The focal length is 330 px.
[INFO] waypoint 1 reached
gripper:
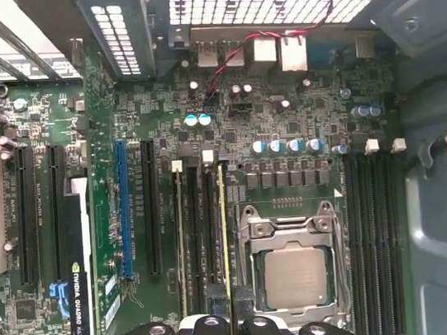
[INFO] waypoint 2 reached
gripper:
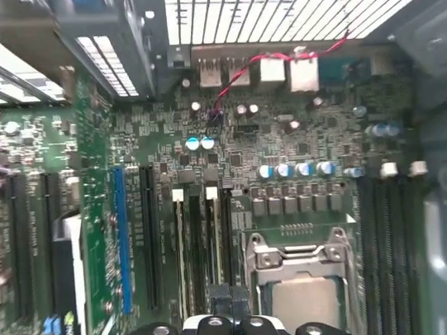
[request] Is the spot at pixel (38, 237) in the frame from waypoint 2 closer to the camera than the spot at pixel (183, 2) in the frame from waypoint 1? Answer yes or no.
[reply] no
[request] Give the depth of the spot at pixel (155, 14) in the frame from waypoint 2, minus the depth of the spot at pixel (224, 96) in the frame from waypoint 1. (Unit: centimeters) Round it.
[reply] -9
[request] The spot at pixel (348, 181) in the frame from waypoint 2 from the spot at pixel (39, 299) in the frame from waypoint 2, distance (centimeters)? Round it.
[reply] 22
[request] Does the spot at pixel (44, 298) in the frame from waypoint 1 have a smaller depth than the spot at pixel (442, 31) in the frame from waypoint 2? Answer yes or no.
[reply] no
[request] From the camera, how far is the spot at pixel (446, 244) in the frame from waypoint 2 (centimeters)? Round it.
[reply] 22
